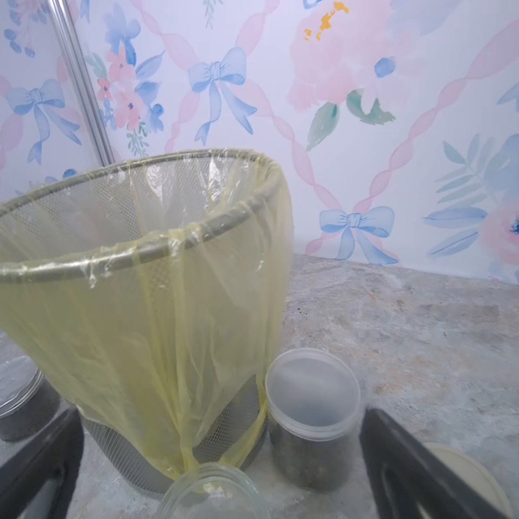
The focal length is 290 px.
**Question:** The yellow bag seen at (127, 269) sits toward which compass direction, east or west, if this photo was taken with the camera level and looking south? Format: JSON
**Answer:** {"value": "east"}

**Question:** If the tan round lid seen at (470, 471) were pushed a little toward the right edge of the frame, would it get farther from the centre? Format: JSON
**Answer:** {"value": "yes"}

